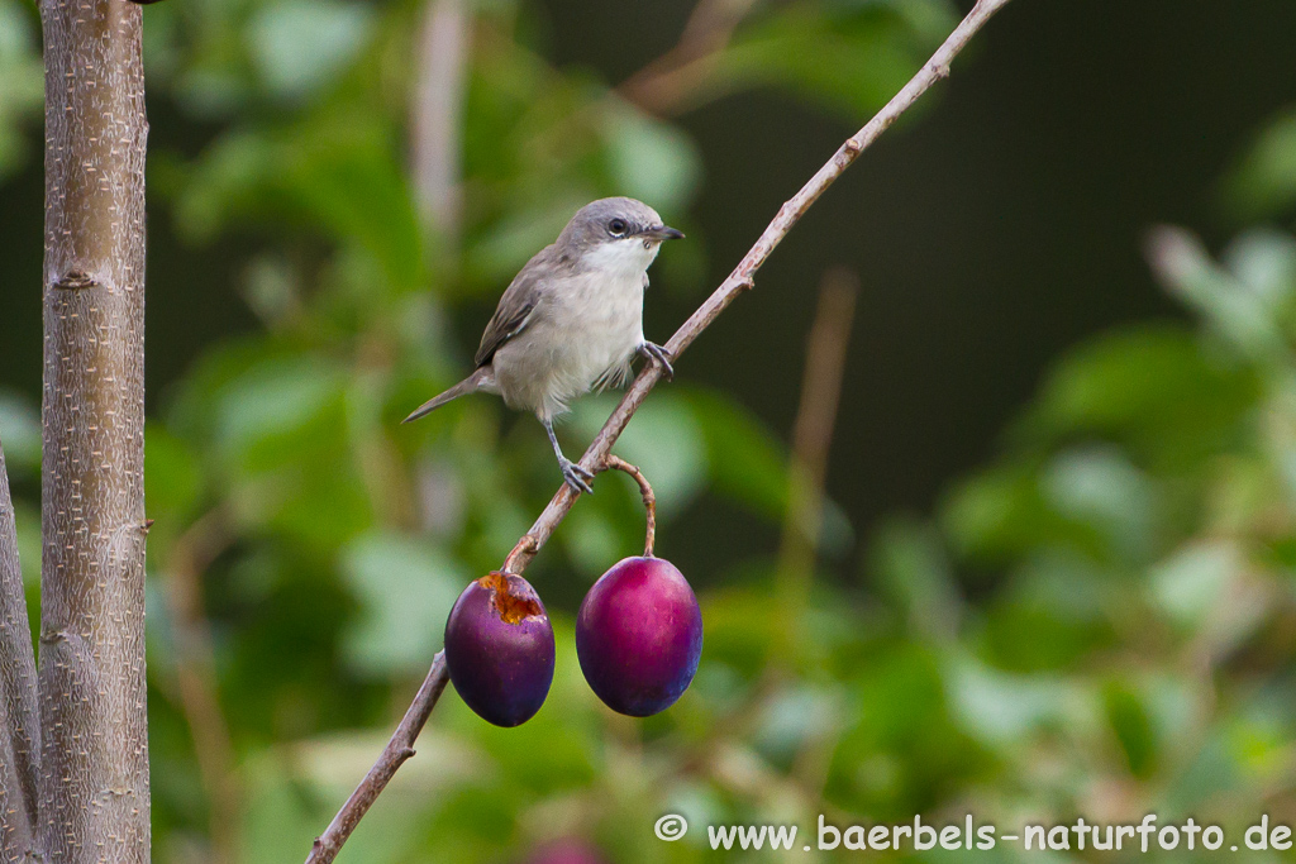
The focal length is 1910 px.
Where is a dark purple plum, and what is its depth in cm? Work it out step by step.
Pixel: (639, 636)
Opposite edges: (634, 715), (644, 557)
Span in the image = √((644 − 634)² + (715 − 557)²) = 158 px
Real span ≈ 4.2 cm
Depth = focal length × real span ÷ span in the image = 1910 × 4.2 ÷ 158 = 50.8 cm
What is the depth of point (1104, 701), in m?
0.96
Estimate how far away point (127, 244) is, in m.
0.48
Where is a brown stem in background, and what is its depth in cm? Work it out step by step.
Pixel: (814, 442)
Opposite edges: (777, 652), (841, 268)
Span in the image = √((841 − 777)² + (652 − 268)²) = 389 px
Real span ≈ 13.3 cm
Depth = focal length × real span ÷ span in the image = 1910 × 13.3 ÷ 389 = 65.3 cm
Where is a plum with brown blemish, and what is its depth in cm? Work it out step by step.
Pixel: (500, 649)
Opposite edges: (492, 573), (508, 725)
Span in the image = √((508 − 492)² + (725 − 573)²) = 153 px
Real span ≈ 3.9 cm
Depth = focal length × real span ÷ span in the image = 1910 × 3.9 ÷ 153 = 48.7 cm
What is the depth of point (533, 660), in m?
0.48
